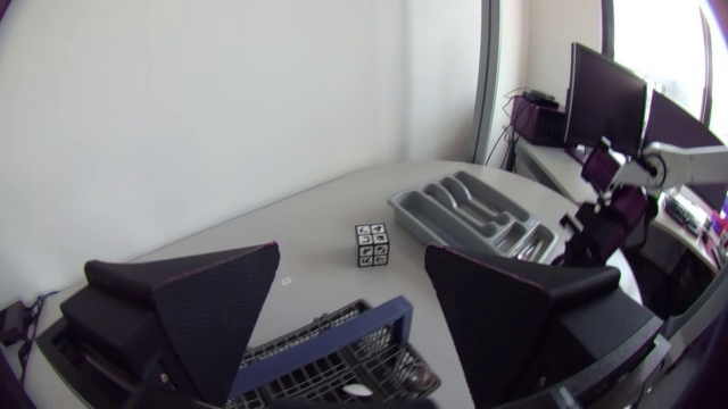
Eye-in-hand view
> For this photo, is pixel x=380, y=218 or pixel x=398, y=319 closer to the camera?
pixel x=398, y=319
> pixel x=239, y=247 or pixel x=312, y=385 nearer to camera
pixel x=312, y=385
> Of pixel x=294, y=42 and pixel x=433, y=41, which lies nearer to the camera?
pixel x=294, y=42
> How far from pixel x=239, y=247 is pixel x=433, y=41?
94.2 cm
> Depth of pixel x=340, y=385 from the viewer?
20.0 cm
